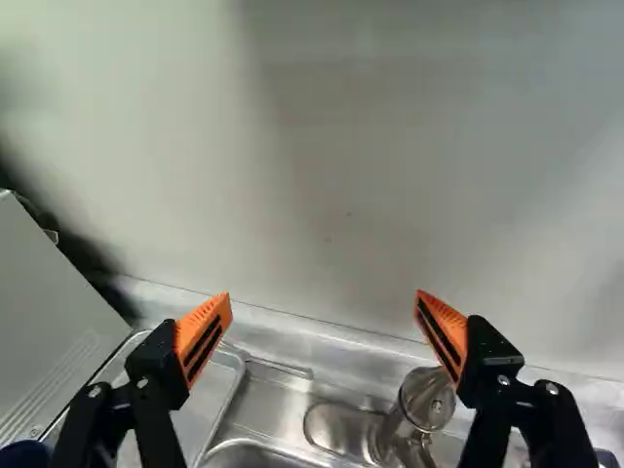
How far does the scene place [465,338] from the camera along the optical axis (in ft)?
0.394

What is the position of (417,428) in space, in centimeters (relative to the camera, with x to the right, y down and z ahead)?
(9.0, 17.3, 21.5)

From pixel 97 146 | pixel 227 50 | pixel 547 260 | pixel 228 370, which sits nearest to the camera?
pixel 227 50

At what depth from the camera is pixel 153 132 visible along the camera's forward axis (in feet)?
0.777

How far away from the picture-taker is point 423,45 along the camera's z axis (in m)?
0.147

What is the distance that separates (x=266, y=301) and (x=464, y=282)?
0.923 ft

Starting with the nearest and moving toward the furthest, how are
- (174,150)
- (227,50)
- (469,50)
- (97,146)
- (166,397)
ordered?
(166,397)
(469,50)
(227,50)
(174,150)
(97,146)

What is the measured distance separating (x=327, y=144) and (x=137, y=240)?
0.345 metres

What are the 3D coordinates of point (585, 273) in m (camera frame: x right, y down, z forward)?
(0.251, 0.029, 0.214)

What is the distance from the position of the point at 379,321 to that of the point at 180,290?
35.2cm

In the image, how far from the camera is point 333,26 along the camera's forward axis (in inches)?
5.98

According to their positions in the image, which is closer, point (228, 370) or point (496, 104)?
point (496, 104)

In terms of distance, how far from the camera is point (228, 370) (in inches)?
15.68

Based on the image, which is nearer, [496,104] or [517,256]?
[496,104]

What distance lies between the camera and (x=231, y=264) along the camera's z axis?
34.1 centimetres

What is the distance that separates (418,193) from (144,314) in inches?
20.97

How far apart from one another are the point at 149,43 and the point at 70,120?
0.523 ft

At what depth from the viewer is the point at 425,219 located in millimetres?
221

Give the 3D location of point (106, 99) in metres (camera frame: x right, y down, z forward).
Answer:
(-0.214, -0.143, 0.227)

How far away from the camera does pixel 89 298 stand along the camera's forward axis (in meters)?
0.353

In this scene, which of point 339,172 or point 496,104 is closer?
point 496,104

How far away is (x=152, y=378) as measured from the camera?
103 mm

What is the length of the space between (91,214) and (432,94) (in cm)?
47.5
